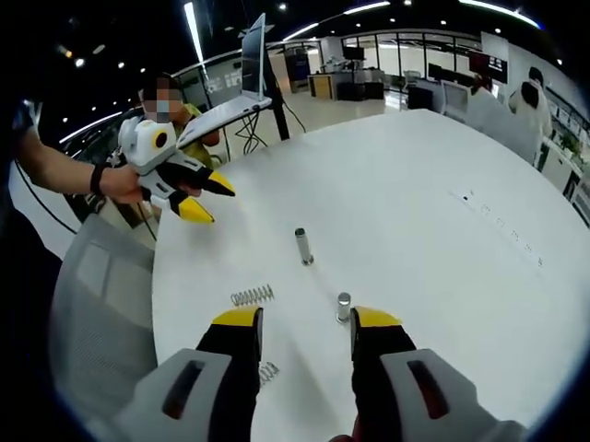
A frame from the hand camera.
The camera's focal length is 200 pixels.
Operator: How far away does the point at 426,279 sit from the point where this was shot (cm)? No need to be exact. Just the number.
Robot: 20
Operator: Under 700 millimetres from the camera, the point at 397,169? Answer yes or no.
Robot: yes
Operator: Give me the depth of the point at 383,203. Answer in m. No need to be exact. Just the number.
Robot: 0.31
